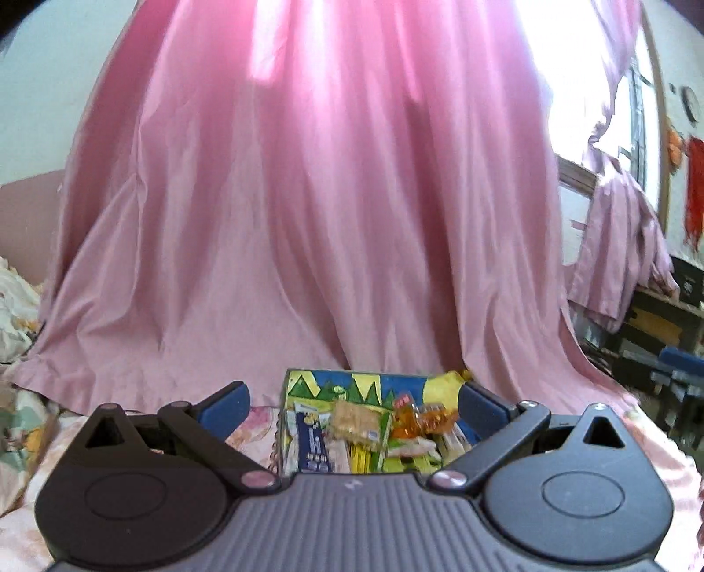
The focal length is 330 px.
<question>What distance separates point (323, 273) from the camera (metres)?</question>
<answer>0.544</answer>
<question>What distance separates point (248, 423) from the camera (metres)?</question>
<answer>0.454</answer>
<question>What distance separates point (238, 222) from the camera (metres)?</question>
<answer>0.583</answer>
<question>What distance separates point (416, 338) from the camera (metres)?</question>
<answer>0.630</answer>
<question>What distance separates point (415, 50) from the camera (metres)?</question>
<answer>0.504</answer>
